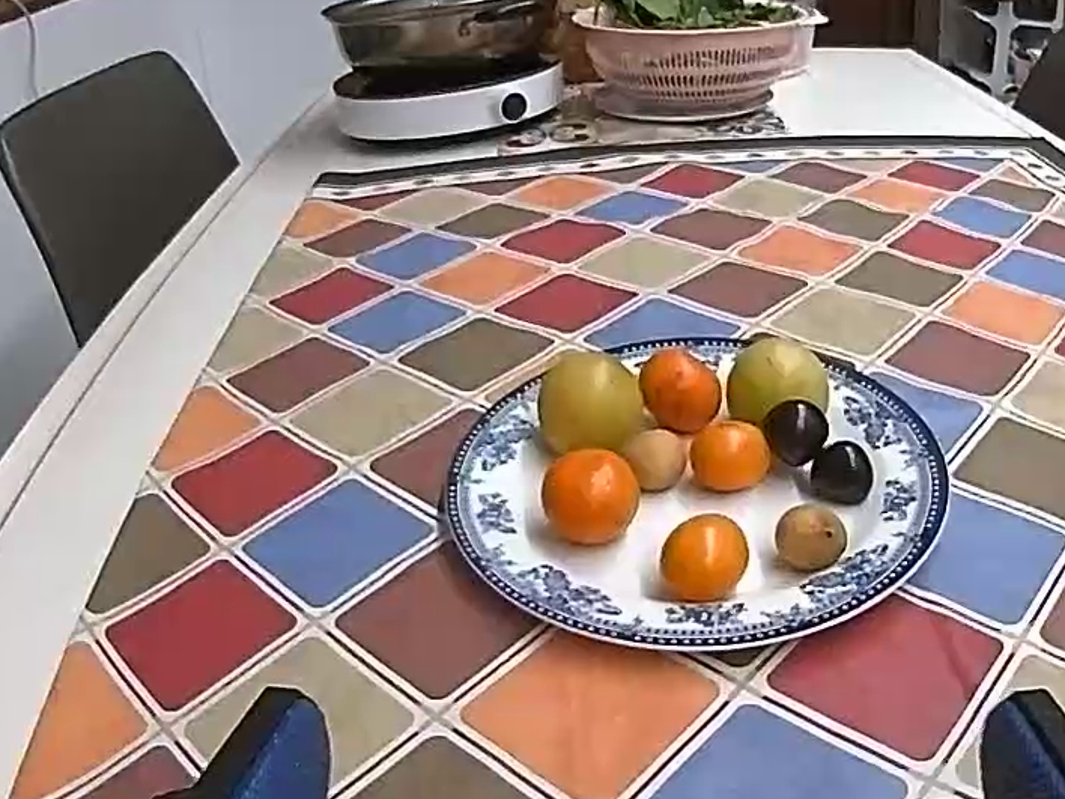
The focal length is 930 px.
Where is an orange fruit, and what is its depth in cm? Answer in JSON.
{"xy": [585, 491], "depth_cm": 36.4}
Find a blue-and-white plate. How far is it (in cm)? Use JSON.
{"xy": [602, 593], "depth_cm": 34.8}
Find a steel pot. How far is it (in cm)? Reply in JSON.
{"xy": [459, 21], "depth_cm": 80.0}
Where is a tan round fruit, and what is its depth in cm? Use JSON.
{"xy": [652, 450], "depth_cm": 39.9}
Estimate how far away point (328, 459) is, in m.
0.442
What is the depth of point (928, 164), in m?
0.790
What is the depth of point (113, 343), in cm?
56.8
